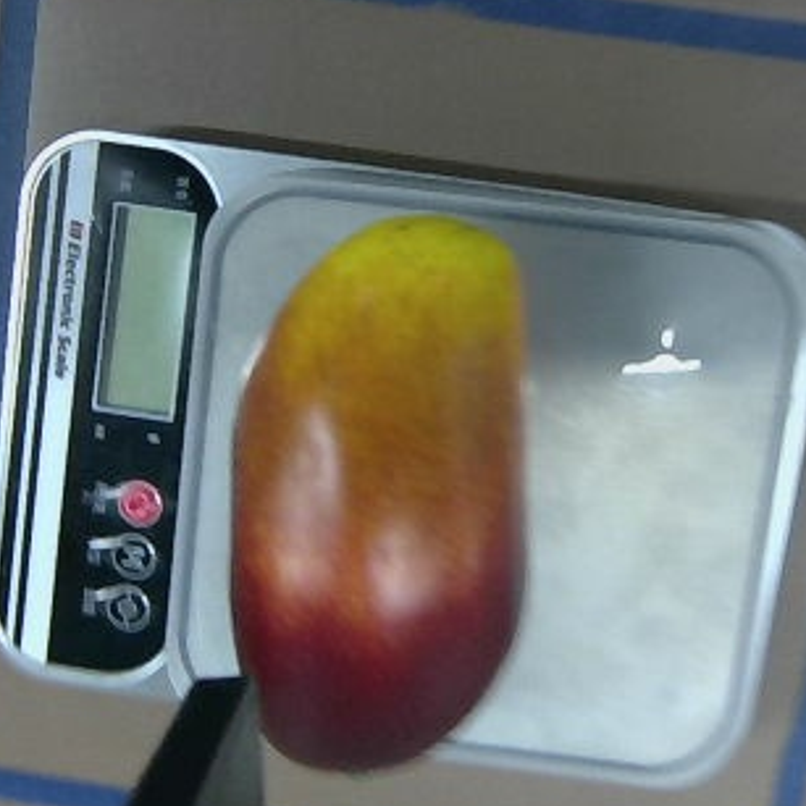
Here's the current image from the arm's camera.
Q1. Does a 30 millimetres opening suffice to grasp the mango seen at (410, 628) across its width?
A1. no

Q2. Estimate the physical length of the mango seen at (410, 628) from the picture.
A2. Best guess, 115 millimetres.

